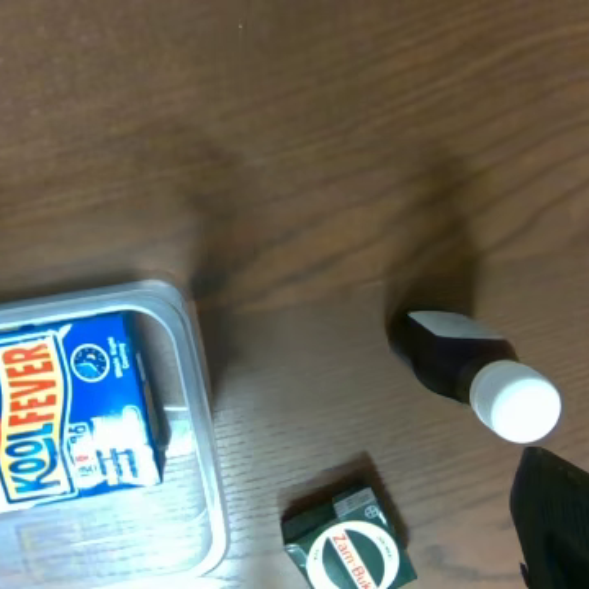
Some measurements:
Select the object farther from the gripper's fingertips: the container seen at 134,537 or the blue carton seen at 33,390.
The container.
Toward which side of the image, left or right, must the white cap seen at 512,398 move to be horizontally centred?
Left.
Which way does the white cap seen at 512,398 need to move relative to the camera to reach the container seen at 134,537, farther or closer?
Farther.
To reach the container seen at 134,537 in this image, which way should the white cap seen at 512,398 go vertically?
Down.
